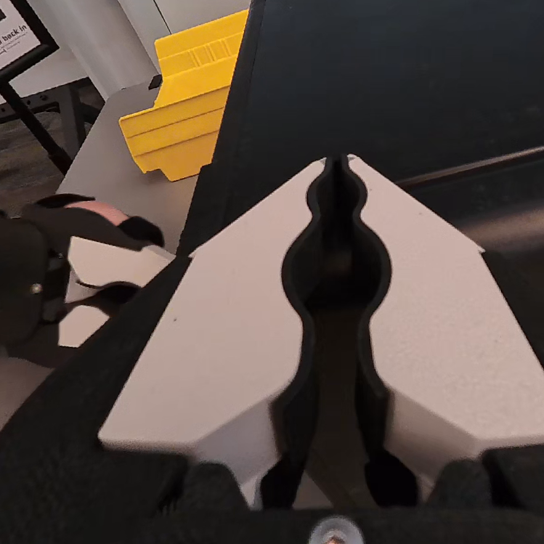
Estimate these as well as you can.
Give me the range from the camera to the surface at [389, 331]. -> 8.0 centimeters
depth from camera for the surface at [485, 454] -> 6.3 centimeters
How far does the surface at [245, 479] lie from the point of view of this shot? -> 7.7 centimeters
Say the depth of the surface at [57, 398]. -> 7.8 centimeters
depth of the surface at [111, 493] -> 6.7 centimeters
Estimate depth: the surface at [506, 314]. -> 7.9 centimeters
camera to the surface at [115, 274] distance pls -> 29.6 centimeters
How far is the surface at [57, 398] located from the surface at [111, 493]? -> 1.8 centimeters
